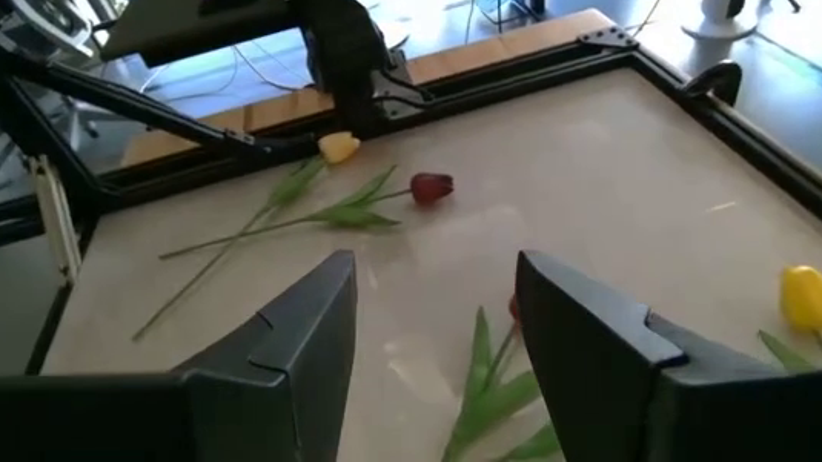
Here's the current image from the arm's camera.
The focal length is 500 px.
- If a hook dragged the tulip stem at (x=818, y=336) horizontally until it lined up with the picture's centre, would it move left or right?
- left
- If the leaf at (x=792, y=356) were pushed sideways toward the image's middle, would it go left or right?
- left
